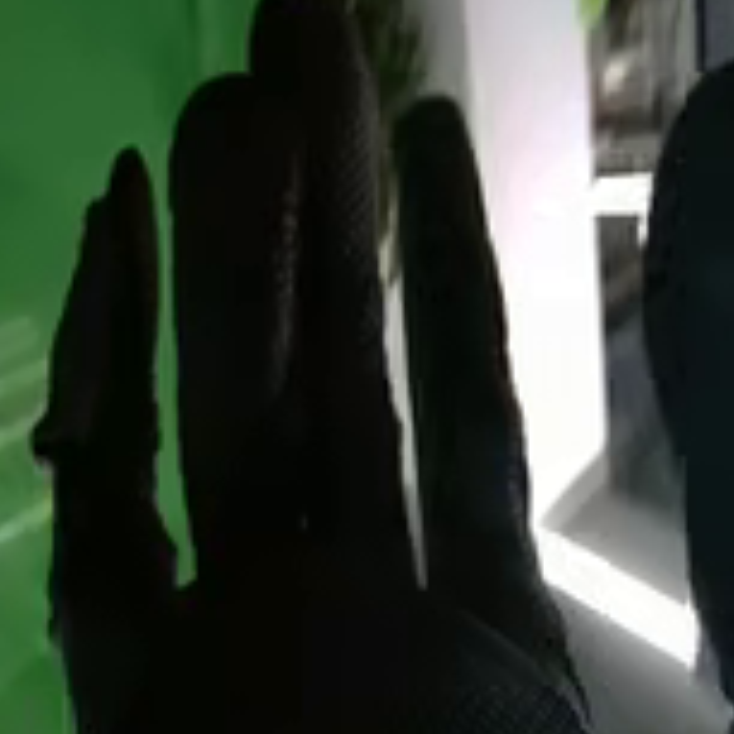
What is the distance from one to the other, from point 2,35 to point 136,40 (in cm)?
27.2

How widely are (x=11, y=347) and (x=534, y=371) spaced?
2466 mm

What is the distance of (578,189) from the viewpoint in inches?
120.74

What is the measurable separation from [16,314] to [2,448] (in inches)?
6.46

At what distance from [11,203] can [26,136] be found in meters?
0.085

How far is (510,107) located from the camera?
8.872 ft

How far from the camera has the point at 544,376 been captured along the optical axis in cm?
298.7

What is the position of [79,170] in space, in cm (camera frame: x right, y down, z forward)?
(-63.5, -24.3, 111.7)

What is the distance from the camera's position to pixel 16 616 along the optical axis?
44.06 inches

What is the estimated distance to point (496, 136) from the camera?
2.654 meters

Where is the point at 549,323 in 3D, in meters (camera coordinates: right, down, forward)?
(0.949, -0.134, 2.979)

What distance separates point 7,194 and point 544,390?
8.499 feet

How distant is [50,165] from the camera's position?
1081mm

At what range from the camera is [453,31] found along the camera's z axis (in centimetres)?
257.1

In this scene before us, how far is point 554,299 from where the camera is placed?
117.93 inches

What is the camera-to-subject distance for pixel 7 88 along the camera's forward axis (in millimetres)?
1011

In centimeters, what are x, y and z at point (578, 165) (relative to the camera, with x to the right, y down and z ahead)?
(114.3, -62.6, 306.5)
